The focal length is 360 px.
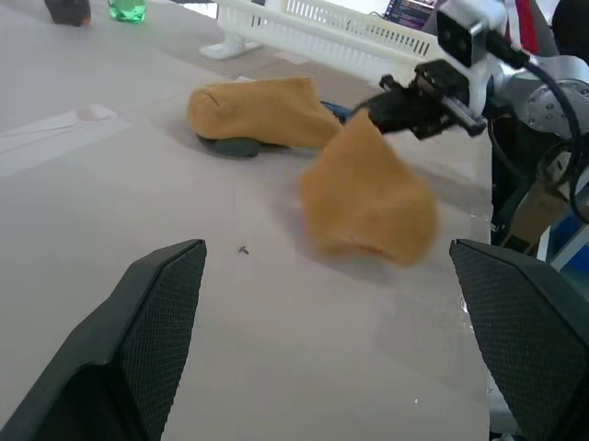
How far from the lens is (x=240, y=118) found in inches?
14.11

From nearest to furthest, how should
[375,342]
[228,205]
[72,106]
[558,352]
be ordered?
[558,352], [375,342], [228,205], [72,106]

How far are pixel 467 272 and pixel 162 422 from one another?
0.270 ft

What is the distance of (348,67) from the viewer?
1.654ft

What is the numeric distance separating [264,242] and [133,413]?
8.18 inches

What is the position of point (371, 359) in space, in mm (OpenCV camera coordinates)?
(45, 82, 219)

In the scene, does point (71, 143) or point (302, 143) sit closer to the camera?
point (71, 143)

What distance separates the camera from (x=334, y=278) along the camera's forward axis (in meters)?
0.259

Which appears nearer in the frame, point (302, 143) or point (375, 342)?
point (375, 342)

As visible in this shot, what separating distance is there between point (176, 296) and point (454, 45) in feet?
1.043

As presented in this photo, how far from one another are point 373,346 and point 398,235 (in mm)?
82

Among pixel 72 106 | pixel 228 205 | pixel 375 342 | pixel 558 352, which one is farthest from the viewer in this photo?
pixel 72 106

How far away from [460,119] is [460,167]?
0.172 meters

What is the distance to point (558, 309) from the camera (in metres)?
0.063

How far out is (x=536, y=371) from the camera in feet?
0.225

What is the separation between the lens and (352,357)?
0.709ft

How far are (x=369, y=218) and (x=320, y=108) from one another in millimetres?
176

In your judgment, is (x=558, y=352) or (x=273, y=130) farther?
(x=273, y=130)

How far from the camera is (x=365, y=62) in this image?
1.597ft

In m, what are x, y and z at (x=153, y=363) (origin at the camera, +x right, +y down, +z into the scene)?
(-0.027, 0.026, 0.068)

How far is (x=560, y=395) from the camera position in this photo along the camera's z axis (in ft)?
0.204

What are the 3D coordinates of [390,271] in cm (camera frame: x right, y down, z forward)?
(7.3, 3.6, 27.9)

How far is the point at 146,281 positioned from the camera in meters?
0.073
